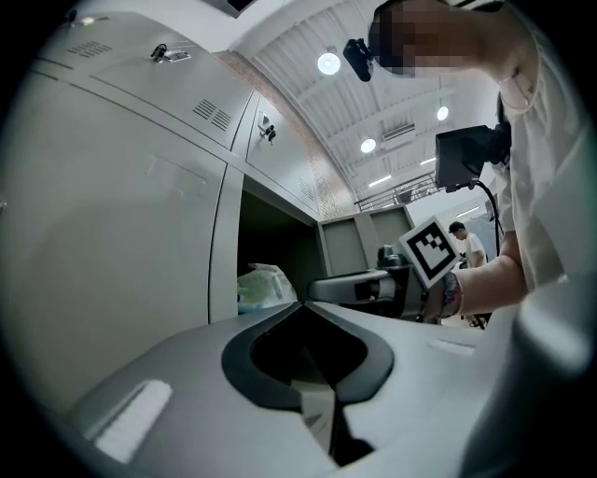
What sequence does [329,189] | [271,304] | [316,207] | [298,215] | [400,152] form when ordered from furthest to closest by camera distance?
[400,152]
[329,189]
[316,207]
[298,215]
[271,304]

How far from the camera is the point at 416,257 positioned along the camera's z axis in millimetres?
127

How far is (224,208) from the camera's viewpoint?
0.156m

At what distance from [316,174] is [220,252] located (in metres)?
2.276

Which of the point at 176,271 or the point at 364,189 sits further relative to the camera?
the point at 364,189

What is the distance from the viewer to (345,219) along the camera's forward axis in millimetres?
377

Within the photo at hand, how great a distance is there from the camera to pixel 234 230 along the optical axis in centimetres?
16.1

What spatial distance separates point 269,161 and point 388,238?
13.69 inches

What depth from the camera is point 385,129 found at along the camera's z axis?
3.798 meters

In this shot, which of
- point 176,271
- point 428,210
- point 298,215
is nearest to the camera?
point 176,271

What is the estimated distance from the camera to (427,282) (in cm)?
11.6

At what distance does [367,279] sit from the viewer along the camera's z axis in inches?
6.08

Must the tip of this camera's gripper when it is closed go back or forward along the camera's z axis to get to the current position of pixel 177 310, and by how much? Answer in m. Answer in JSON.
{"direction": "back", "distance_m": 0.026}

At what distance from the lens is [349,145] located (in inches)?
173.19

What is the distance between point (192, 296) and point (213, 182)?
13.0 cm

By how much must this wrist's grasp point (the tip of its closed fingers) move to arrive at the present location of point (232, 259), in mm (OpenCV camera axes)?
(-81, -29, 36)

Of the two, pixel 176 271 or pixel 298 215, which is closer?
pixel 176 271

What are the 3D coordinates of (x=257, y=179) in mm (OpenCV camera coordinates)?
(-71, -100, 228)

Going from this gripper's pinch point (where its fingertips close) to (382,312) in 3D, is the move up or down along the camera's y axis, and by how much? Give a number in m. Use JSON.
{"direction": "down", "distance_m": 0.040}

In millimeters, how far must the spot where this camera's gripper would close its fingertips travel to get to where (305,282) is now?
282

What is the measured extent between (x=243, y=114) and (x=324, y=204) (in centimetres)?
175.6

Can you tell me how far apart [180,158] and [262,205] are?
168 mm

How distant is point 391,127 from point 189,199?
6279mm

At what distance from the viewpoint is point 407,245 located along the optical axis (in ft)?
0.440

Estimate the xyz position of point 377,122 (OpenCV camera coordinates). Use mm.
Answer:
(2634, -3871, 3607)

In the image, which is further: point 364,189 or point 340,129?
point 364,189

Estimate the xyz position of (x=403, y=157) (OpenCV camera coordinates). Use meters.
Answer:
(4.311, -3.315, 4.577)
